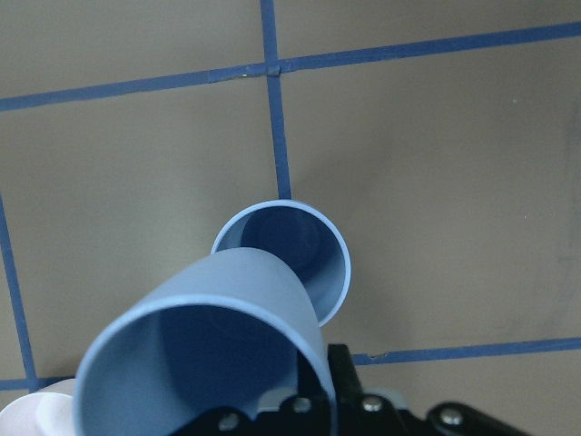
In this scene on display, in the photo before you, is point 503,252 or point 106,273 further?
point 106,273

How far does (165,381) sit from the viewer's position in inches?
6.76

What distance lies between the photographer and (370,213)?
0.330 meters

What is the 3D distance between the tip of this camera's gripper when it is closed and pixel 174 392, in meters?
0.062

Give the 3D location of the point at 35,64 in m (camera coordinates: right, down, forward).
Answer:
(-0.203, -0.122, 0.332)

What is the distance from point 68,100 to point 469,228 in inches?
13.01

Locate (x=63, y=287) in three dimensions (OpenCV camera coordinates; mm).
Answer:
(-194, 59, 357)

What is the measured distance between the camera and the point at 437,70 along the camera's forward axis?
1.026ft

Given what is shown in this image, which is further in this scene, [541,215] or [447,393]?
[447,393]

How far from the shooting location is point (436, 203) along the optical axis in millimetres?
326

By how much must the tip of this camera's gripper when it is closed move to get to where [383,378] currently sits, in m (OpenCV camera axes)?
(0.063, 0.074, 0.187)

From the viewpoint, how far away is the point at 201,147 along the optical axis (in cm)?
33.2

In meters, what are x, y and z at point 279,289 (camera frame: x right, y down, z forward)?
(-0.005, 0.026, 0.155)

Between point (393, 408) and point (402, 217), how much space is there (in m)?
0.230

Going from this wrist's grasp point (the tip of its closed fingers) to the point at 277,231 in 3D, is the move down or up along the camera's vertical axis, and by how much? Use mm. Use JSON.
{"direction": "up", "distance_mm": 47}

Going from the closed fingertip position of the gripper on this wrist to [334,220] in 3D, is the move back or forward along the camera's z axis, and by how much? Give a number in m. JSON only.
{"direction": "forward", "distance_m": 0.173}

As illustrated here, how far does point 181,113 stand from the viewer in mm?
330

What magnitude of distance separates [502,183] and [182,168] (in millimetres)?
247

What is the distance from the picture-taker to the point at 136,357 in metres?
0.161

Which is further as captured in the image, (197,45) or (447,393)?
(447,393)

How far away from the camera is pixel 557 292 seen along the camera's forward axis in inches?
12.92

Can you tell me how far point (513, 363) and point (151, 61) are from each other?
14.67 inches

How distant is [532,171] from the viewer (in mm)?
318

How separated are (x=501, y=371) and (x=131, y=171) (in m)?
0.339

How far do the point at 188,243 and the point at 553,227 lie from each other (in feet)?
0.936
